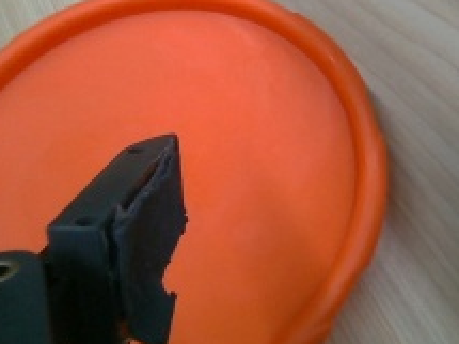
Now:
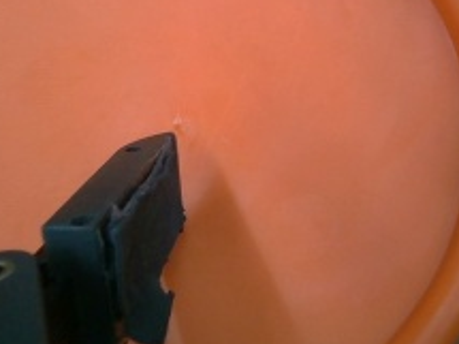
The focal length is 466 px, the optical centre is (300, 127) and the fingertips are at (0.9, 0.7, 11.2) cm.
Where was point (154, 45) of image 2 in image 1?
[143, 121]
